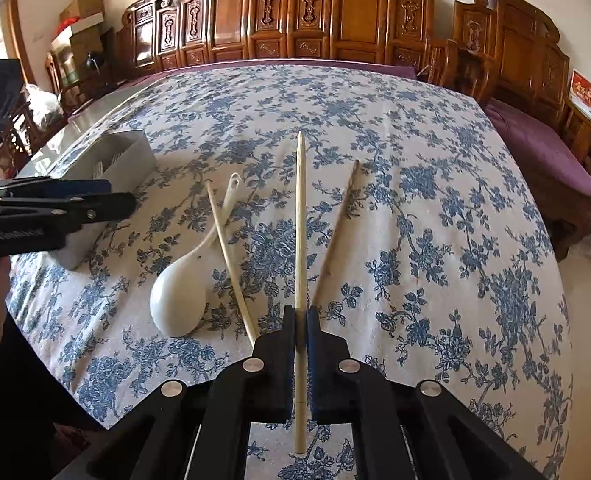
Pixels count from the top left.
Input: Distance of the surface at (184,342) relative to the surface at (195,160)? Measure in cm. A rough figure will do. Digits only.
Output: 24
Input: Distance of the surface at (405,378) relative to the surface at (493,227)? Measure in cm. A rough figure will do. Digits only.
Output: 20
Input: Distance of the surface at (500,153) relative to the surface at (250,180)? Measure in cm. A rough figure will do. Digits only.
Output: 41
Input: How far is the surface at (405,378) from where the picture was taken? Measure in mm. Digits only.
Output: 152
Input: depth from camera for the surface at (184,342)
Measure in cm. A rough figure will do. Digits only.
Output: 18
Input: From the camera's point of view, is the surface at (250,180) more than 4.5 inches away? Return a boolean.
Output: True
